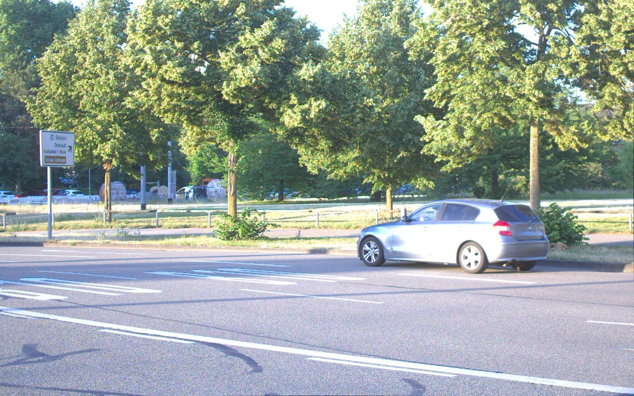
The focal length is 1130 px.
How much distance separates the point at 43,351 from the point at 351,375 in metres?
3.21

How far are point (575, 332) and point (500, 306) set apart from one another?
2.73 meters

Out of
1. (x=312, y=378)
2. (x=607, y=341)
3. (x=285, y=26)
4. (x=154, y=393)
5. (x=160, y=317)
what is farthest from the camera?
(x=285, y=26)

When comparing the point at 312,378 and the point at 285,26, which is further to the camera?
the point at 285,26

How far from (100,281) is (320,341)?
338 inches

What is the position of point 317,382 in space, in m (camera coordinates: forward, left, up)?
(9.05, -0.02, -1.50)

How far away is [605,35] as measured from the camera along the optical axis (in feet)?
82.2

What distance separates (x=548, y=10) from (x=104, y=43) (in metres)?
23.9

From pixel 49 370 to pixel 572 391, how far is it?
4296mm

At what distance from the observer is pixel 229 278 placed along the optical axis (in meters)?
20.1

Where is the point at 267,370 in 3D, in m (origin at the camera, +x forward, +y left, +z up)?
(9.65, 0.40, -1.50)

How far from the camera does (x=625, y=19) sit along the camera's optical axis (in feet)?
81.4

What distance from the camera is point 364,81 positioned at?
109 feet

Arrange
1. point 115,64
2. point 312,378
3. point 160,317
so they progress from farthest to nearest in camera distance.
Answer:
point 115,64, point 160,317, point 312,378

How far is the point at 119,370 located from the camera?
946 cm

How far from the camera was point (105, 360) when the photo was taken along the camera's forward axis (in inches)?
399

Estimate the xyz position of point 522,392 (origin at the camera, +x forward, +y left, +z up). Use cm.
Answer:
(865, -158, -151)

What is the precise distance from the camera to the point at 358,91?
1304 inches

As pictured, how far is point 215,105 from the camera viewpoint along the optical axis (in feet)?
112

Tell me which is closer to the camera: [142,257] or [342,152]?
[142,257]

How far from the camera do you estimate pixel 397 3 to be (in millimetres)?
40259

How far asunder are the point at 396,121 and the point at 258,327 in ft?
90.5

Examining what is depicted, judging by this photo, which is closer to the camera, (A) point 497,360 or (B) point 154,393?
(B) point 154,393
